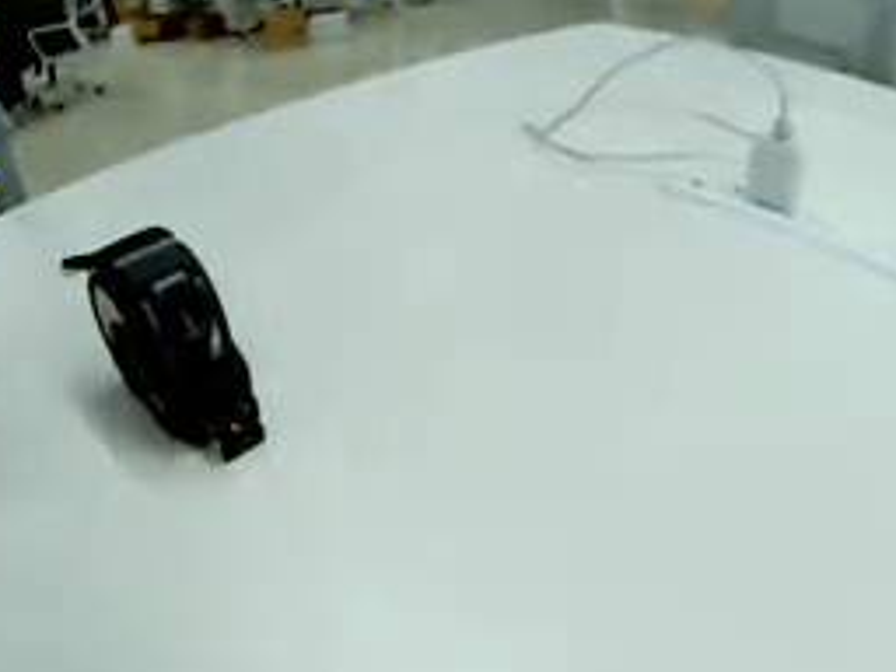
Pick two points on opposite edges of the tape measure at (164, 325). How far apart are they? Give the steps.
Actual span: about 11.3 cm
Opposite edges: (118, 238), (235, 457)
Span in pixels = sqrt((235 - 118)^2 + (457 - 238)^2) = 248 px
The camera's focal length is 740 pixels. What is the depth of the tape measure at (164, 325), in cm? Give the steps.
Depth = focal length * actual span / span in pixels = 740 * 11.3 / 248 = 33.7 cm
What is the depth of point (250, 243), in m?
0.477
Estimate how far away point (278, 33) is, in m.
3.844
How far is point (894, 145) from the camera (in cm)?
57.1
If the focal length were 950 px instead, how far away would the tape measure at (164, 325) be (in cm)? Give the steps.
Depth = focal length * actual span / span in pixels = 950 * 11.3 / 248 = 43.3 cm
